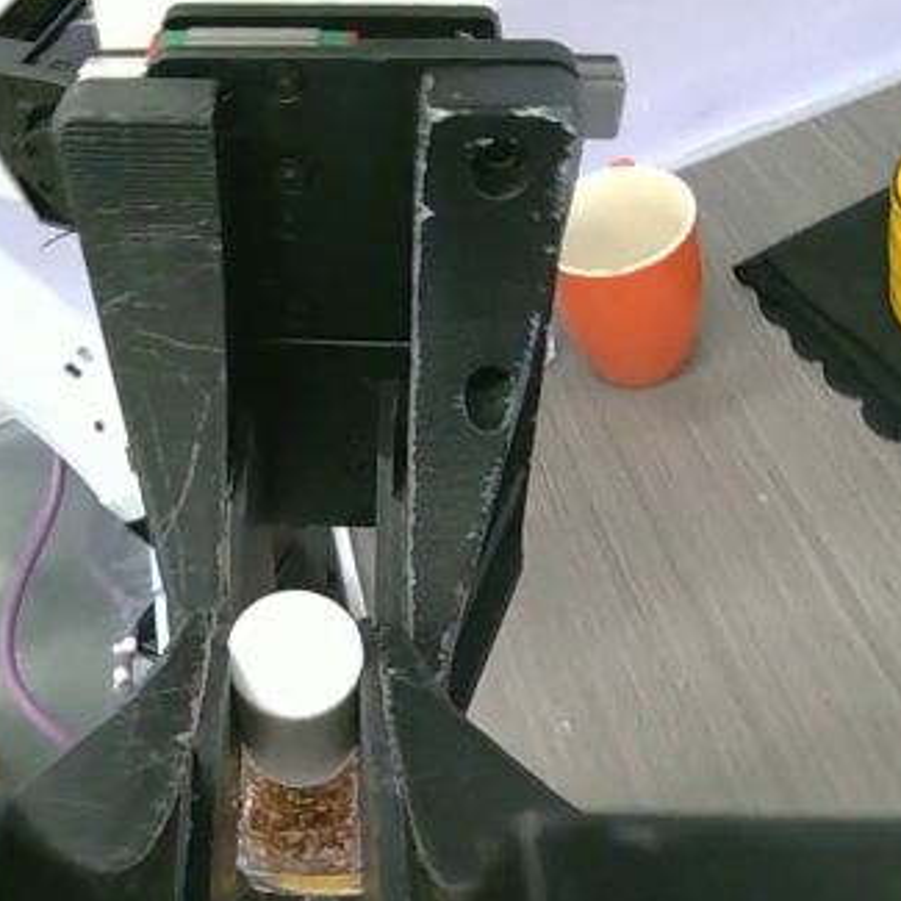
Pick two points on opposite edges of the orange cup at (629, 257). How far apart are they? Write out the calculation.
Actual span ≈ 12.2 cm
Endpoints: (629, 162), (629, 386)
Span in the image = 386 - 162 = 224 px
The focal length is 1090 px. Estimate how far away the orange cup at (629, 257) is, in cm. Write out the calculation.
Distance from the camera = focal length * actual span / span in the image = 1090 * 12.2 / 224 = 59.4 cm
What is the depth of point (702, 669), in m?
0.515
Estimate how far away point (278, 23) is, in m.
0.155
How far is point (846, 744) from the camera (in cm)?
47.2
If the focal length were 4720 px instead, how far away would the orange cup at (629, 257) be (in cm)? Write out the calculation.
Distance from the camera = focal length * actual span / span in the image = 4720 * 12.2 / 224 = 257.1 cm
